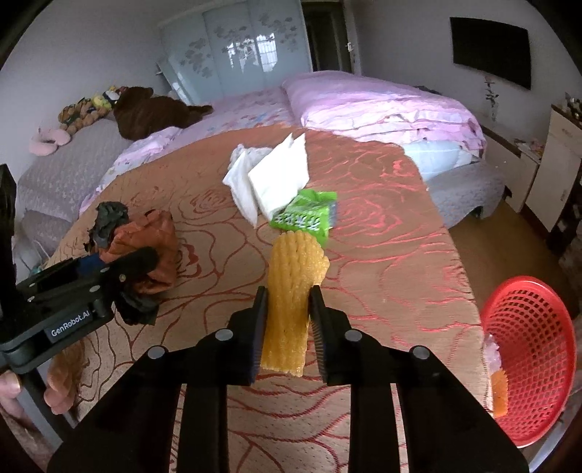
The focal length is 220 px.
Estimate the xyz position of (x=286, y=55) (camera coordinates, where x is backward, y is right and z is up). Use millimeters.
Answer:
(-2606, -33, 2866)

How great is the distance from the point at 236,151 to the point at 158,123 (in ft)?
4.67

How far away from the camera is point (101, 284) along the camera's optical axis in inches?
3.66

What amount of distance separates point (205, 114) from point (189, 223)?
166.4 centimetres

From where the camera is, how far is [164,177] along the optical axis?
0.34 metres

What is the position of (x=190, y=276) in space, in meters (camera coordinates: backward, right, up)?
(-0.178, -0.085, -0.032)

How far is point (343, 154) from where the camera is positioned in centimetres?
29.6

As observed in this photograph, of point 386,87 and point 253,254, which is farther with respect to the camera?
point 386,87

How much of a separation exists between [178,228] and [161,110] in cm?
155.4

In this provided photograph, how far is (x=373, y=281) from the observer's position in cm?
15.2

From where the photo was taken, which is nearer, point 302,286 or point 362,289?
point 302,286

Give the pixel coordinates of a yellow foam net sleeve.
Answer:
(294, 287)

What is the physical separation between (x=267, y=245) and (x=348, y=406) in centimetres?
13.9

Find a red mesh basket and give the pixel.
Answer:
[538,349]

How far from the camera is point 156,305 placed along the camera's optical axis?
0.470 feet

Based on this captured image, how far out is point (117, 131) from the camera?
108.7cm

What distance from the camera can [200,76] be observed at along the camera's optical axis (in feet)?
8.71

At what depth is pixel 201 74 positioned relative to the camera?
263.8 cm

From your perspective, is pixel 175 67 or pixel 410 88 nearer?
pixel 410 88
